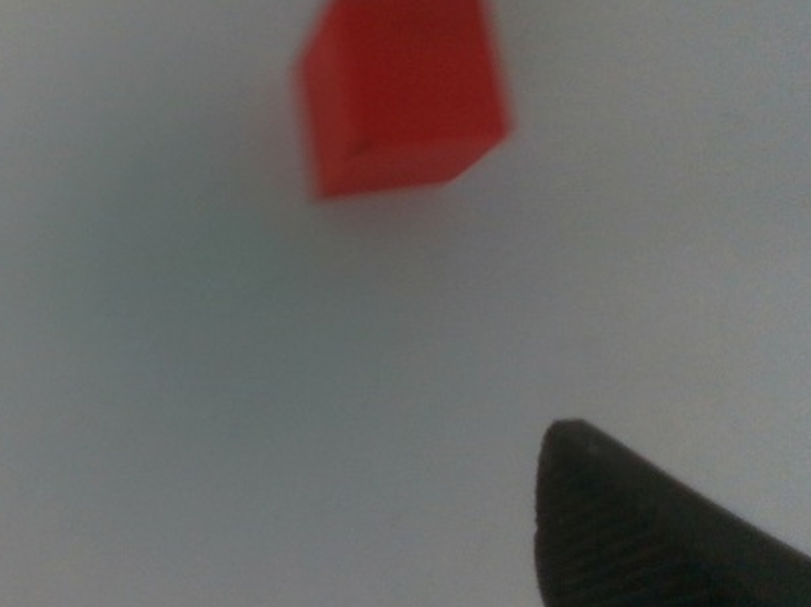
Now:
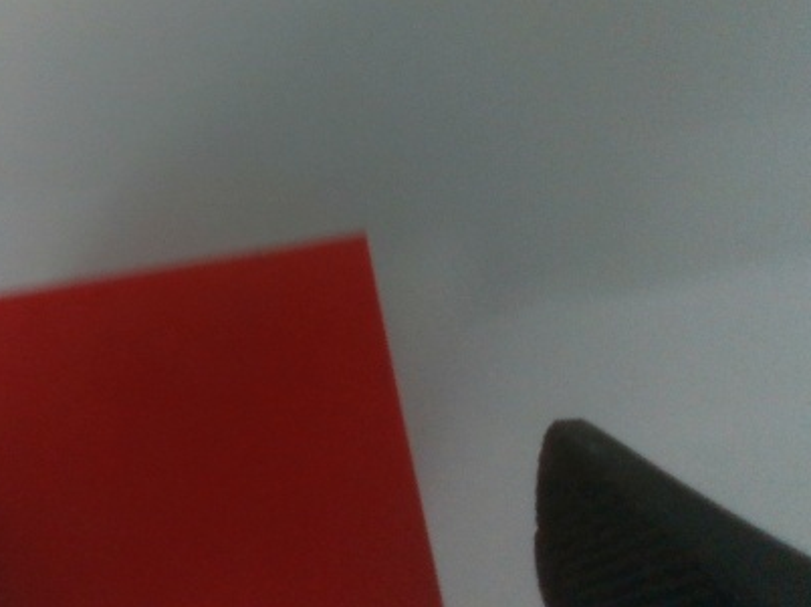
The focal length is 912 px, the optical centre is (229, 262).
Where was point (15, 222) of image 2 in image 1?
[243, 21]
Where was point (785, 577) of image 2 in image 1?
on the gripper
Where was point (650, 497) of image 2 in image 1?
on the gripper
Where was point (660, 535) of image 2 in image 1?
on the gripper
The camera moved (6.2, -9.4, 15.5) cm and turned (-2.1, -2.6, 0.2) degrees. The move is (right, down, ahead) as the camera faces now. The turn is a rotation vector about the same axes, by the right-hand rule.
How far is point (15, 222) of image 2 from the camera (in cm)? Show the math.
In image 1: (243, 21)
Lens distortion: small
With the camera's turn undone = (243, 21) rotated by (2.1, 2.6, -0.2) degrees = (284, -16)
Shift in x = 284 - 15 = 269 px
Pixels from centre = 284 - 229 = 55 px
Depth = (focal length * move right - pixels from centre * move ahead) / shift = (912 * 6.2 - 55 * 15.5) / 269 = (5654.4 - 852.5) / 269 = 4801.9 / 269 = 17.9 cm
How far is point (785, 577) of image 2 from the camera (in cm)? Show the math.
In image 1: it moves with the camera, so can't triangulate
Depth by eye ≈ 7.9 cm
